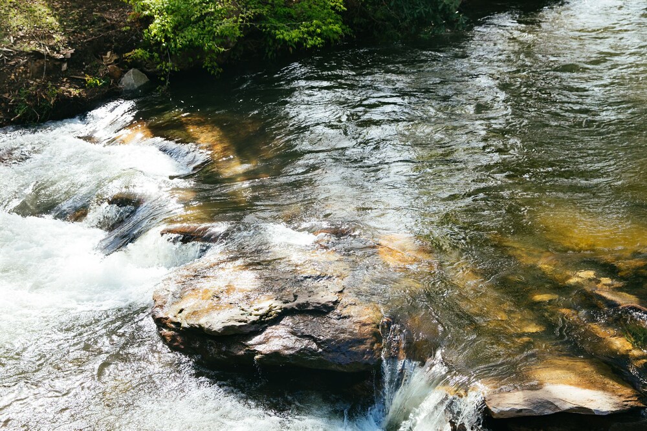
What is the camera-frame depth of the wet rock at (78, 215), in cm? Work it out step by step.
Edges: (68, 220), (87, 207)
Real size across the line of sight: about 34.0 cm
Apparent size = sqrt((87 - 68)^2 + (220 - 207)^2) = 23 px
Focal length: about 520 px
Depth = focal length * real size / apparent size = 520 * 34.0 / 23 = 768.7 cm
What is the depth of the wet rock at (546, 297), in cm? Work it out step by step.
Edges: (532, 298), (558, 297)
Real size across the line of sight: about 23.8 cm
Apparent size = sqrt((558 - 532)^2 + (298 - 297)^2) = 26 px
Depth = focal length * real size / apparent size = 520 * 23.8 / 26 = 476.0 cm
